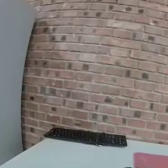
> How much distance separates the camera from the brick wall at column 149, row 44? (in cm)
Approximately 65.4cm.
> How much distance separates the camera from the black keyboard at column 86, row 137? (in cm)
Approximately 61.5cm.
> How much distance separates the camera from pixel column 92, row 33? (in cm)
Approximately 77.6cm.
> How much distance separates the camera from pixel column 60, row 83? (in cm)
Approximately 82.7cm.
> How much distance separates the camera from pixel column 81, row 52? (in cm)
Approximately 78.9cm.
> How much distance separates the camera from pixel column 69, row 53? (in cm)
Approximately 81.8cm.
